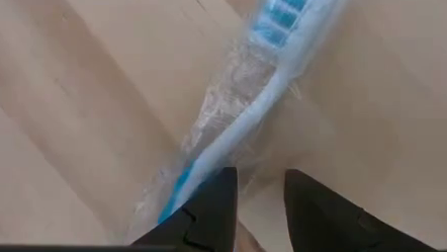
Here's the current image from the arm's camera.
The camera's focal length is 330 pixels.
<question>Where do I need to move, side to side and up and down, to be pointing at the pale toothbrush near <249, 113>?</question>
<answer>You'd go 0.3 inches to the left and 0.9 inches up.</answer>
